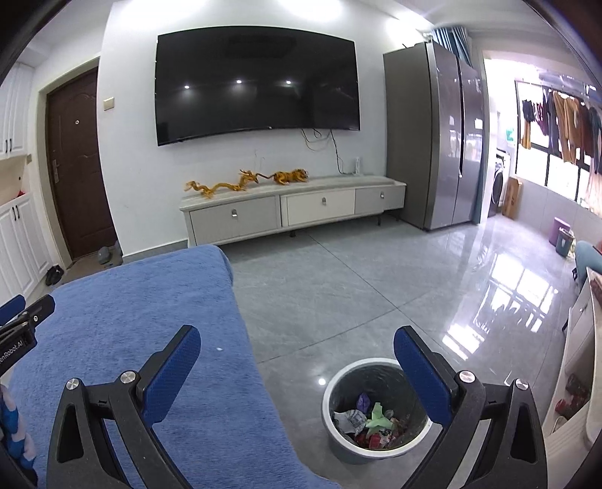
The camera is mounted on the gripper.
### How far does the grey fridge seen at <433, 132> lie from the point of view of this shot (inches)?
55.8 in

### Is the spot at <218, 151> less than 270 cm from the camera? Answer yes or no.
yes

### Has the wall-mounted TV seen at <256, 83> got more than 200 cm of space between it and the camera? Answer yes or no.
no

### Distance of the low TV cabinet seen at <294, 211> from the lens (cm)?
158.4 cm

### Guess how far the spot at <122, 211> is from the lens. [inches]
52.2 in

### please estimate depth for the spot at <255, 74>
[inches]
47.1 in

